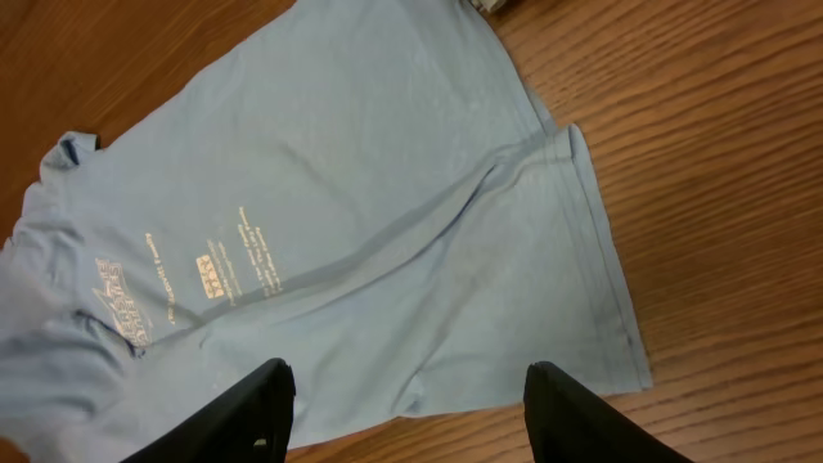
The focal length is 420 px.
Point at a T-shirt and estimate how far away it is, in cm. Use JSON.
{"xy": [338, 220], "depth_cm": 33.9}
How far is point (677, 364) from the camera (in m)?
0.262
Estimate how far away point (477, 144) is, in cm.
29.5
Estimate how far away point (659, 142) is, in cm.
25.6
